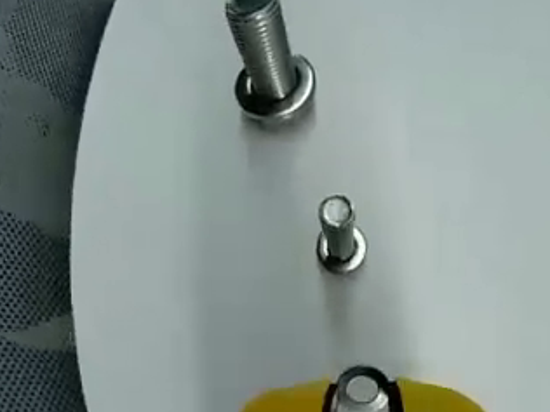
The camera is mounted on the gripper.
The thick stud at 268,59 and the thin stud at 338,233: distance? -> About 0.076 m
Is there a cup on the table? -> No, there is no cup on the table.
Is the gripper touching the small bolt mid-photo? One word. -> No
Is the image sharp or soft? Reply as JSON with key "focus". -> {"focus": "soft"}
